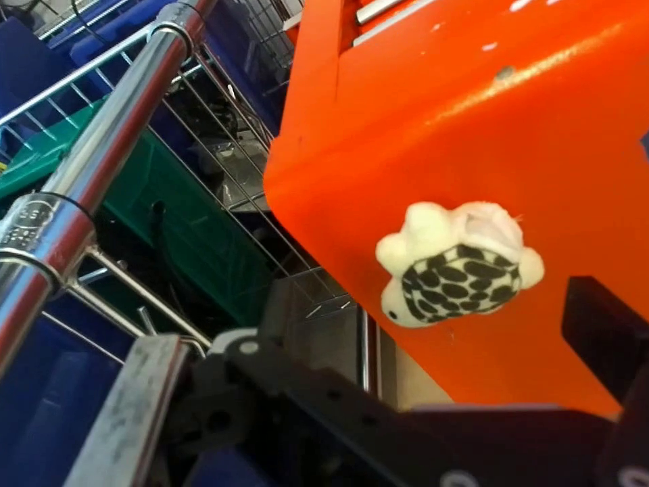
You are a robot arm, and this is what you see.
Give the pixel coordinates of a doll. [462, 270]
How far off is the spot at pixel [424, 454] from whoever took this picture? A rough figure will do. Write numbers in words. seven centimetres
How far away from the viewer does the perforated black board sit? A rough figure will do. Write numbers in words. not in view
